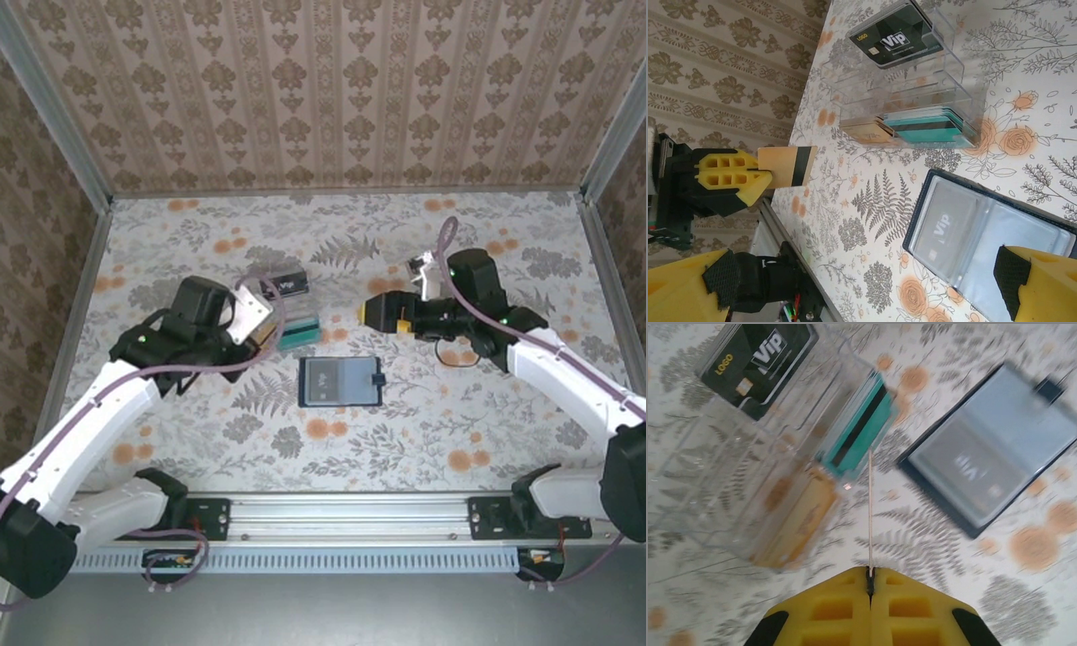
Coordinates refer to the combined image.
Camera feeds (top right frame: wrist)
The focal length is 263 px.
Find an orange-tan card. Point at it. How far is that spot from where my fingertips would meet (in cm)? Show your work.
Where the fingertips would meet: at (868, 260), depth ≈ 9.3 cm
Orange-tan card: at (787, 176), depth ≈ 27.4 cm
Forward = object depth − fingertip depth = 27.4 − 9.3 = 18.1 cm
Right of the fingertips ≈ -8.2 cm
Down from the fingertips ≈ -2.0 cm
Distance = √(forward² + right² + down²) = √(18.1² + (-8.2)² + (-2.0)²) = 20.0 cm
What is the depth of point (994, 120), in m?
0.262
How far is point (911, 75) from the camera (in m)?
0.369
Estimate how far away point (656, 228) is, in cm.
20.8
